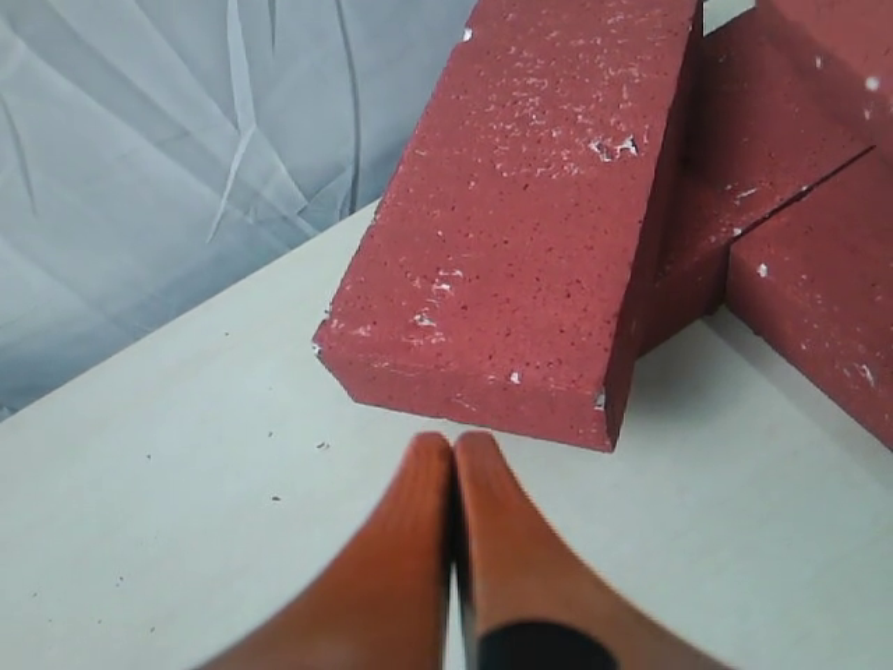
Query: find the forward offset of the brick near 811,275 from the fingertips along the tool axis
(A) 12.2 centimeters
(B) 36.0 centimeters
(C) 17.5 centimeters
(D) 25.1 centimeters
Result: C
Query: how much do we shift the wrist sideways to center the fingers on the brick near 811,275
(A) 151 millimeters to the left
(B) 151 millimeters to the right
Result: B
